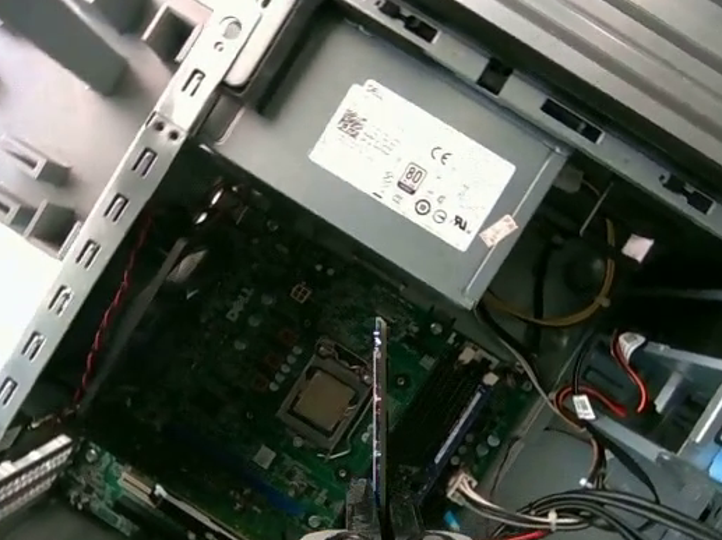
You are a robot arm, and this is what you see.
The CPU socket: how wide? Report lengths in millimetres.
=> 47 mm
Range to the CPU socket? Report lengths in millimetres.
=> 374 mm
